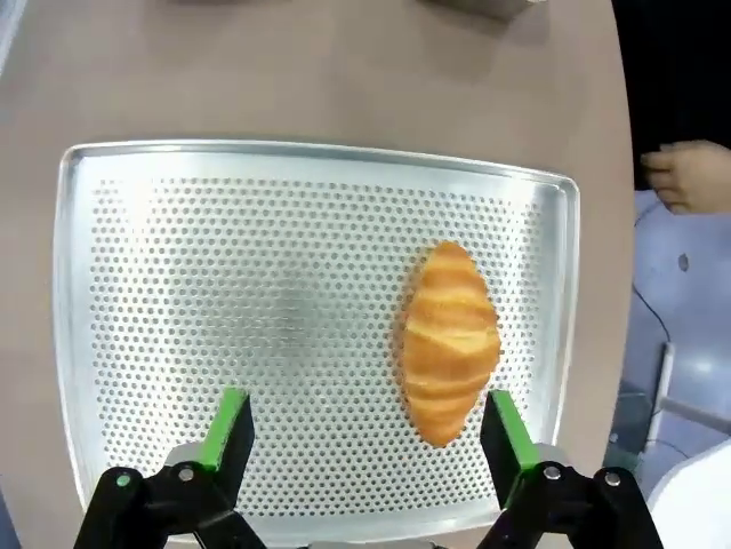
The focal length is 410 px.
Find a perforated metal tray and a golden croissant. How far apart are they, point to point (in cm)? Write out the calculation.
Perforated metal tray: at (171, 286), depth ≈ 26.6 cm
Golden croissant: at (450, 341), depth ≈ 25.4 cm
Offset across the image ≈ 19.0 cm
Depth offset = 26.6 - 25.4 = 1.2 cm
Total distance = √(offset across the image² + depth offset²) = √(19.0² + 1.2²) = 19.0 cm
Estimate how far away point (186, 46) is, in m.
0.26
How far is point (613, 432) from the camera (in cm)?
88.9
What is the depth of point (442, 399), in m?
0.26
